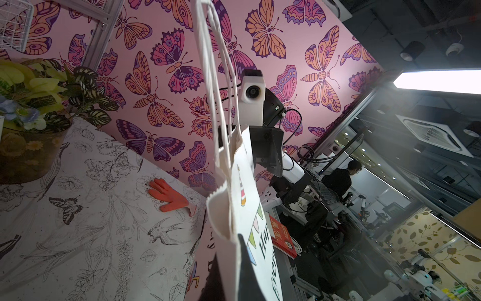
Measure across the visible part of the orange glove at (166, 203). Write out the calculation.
True size ≈ 10.0 cm
Endpoints: (161, 211), (177, 191)
Size in the image = √((177 - 161)² + (211 - 191)²) = 26 px
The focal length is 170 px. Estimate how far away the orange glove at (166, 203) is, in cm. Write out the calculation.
Depth = focal length · true size / size in the image = 170 · 10.0 / 26 = 65.4 cm
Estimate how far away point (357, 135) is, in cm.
61.5
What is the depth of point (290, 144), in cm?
80.2
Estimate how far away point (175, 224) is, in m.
0.627
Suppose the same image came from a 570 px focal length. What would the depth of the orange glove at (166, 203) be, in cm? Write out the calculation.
Depth = focal length · true size / size in the image = 570 · 10.0 / 26 = 219.2 cm
